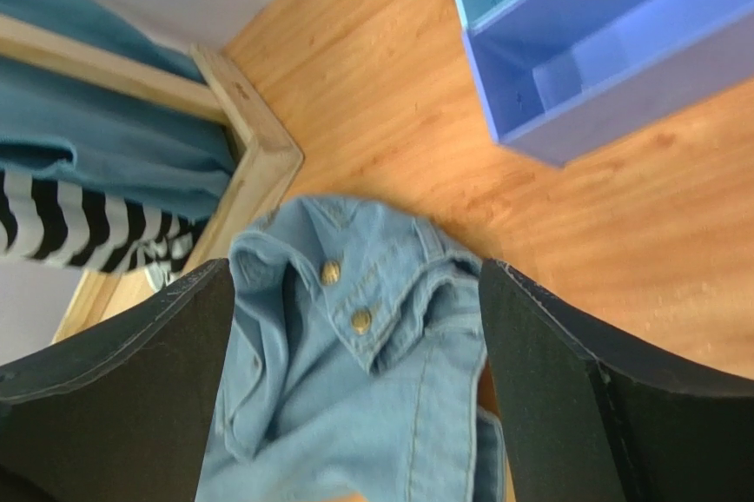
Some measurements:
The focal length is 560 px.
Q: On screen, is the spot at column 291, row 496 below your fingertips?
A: Yes
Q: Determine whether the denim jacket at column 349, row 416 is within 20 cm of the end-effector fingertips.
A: No
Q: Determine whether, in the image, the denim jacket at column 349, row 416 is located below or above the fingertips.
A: Below
